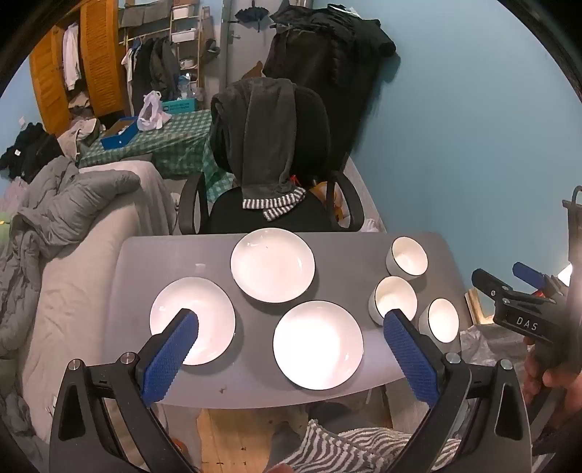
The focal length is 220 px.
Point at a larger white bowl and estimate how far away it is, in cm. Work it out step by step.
Position in the image: (271, 261)
Edges: (230, 265), (314, 265)
Size in pixels = 314 − 230 = 84 px
Real size ≈ 16.9 cm
Distance from the camera = focal length × real size ÷ size in pixels = 220 × 16.9 ÷ 84 = 44.3 cm
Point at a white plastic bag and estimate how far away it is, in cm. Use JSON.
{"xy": [152, 117], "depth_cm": 122.2}
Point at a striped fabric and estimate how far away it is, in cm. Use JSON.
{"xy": [273, 207], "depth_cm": 83.8}
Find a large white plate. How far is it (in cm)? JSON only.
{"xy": [318, 342], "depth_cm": 39.2}
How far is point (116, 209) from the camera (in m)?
0.760
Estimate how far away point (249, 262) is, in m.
0.459
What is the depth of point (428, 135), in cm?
59.9
